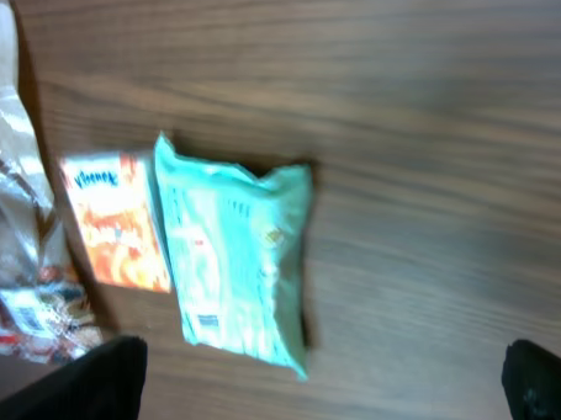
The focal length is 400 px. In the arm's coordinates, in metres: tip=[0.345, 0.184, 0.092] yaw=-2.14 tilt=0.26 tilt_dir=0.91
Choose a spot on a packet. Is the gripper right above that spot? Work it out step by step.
Packet: at (236, 212)
Going straight down, the gripper lands at: (384, 203)
Gap right in the image ≈ -0.064 m
Gap up in the image ≈ -0.003 m
Image right, in the arm's axes = (cos(yaw), sin(yaw)) = (cos(-2.14), sin(-2.14)) = (-0.539, -0.842)
Image up, in the arm's axes = (-sin(yaw), cos(yaw)) = (0.842, -0.539)
Move = gap right * image right + gap up * image up = -0.064 * (-0.539, -0.842) + (-0.003) * (0.842, -0.539) = (0.032, 0.056) m
Goal = tip + move = (0.345, 0.184) + (0.032, 0.056) = (0.377, 0.240) m
Length of the move = sqrt(0.032^2 + 0.056^2) = 0.064 m
Lined up (within 0.02 m)? 0.064 >= 0.02, so no
